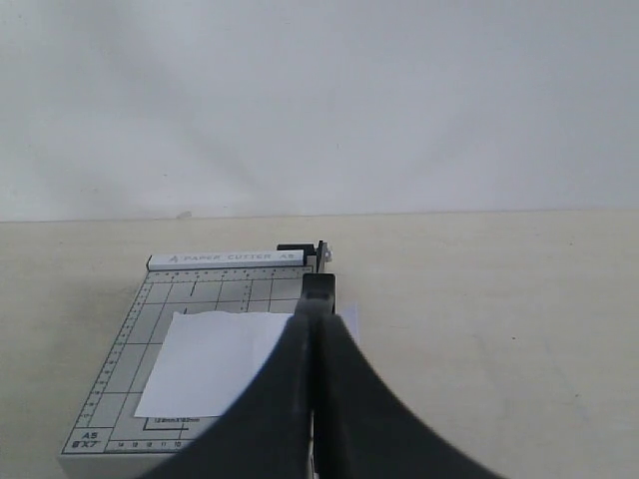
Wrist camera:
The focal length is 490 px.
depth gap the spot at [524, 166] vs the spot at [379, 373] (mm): 167
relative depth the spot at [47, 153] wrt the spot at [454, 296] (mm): 121
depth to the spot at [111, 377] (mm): 399
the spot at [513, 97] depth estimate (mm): 553
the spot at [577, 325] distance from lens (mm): 466
